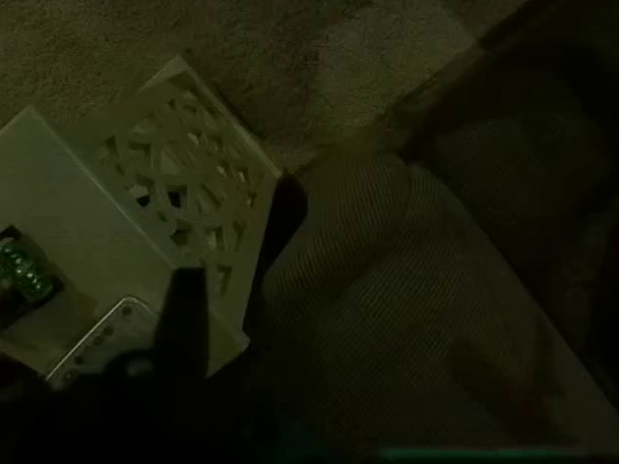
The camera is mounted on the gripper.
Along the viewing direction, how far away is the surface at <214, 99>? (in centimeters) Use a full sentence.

The distance between the lens and the surface at <214, 99> is 120.7 cm.

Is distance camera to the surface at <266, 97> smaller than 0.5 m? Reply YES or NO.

NO

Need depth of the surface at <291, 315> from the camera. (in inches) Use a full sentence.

The distance between the lens and the surface at <291, 315> is 28.1 in.

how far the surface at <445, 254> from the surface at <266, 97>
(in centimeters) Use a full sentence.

In the real scene, the surface at <445, 254> and the surface at <266, 97> are separated by 62.7 cm, point to point.

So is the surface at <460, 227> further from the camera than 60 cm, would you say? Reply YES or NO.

YES

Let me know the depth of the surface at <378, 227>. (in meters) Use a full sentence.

The depth of the surface at <378, 227> is 0.755 m.

